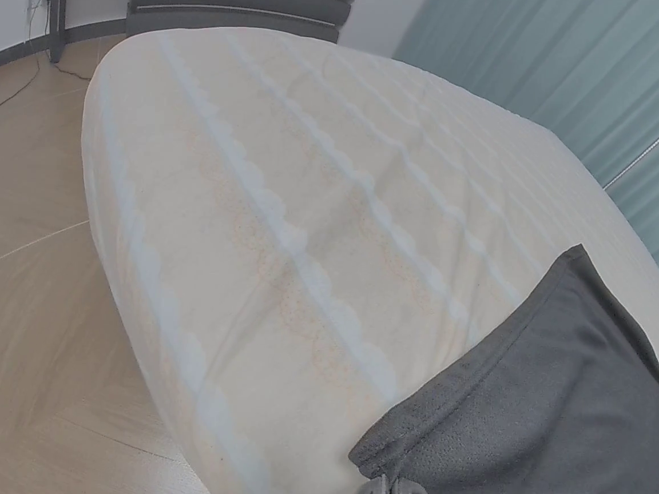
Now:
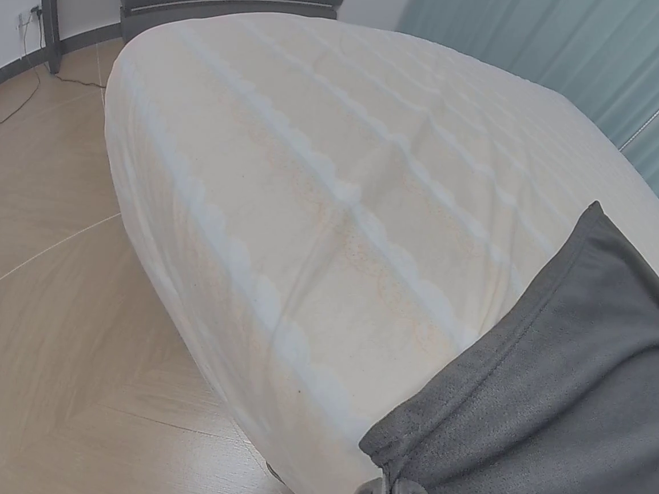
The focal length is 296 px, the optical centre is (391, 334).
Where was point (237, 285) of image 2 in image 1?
[165, 338]
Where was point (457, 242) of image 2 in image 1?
[411, 296]
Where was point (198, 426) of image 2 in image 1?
[154, 448]
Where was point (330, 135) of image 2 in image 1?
[287, 171]
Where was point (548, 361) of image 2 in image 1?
[498, 433]
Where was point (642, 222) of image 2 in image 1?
[620, 264]
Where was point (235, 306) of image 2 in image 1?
[163, 360]
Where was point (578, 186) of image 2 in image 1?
[556, 229]
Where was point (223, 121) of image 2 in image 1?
[177, 149]
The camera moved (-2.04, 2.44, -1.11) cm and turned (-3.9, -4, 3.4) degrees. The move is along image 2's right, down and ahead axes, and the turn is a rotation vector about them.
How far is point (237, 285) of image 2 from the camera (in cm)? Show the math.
Match in image 1: (165, 338)
Lens distortion: too large to triangulate
Estimated depth ≈ 13.7 cm
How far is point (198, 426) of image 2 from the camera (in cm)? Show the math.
Match in image 1: (154, 448)
Lens distortion: too large to triangulate
Estimated depth ≈ 42.5 cm
